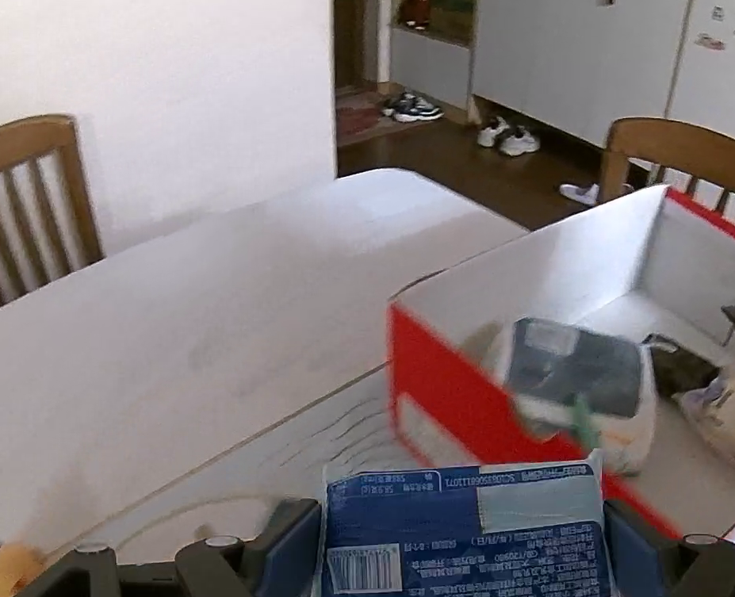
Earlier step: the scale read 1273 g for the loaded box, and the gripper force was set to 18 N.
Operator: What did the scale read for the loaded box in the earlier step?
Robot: The scale read 1273 g for the loaded box.
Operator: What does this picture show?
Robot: A gripper is holding a blue wrapped pack near an open red and white box on a table in a room with wooden chairs.
Operator: I want to know how far the white worktop located at (111,348) is from the camera.
Robot: roughly 18.1 inches
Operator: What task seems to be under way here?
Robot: Moving a wrapped pack into or out of a box
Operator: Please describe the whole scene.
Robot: A gripper holds a blue plastic-wrapped pack with a barcode above a pale table, next to an open red and white box with a few items inside. Wooden chairs stand around the table by a plain white wall. In the background, shoes sit on the floor near white cabinets.
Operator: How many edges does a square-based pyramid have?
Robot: Eight edges
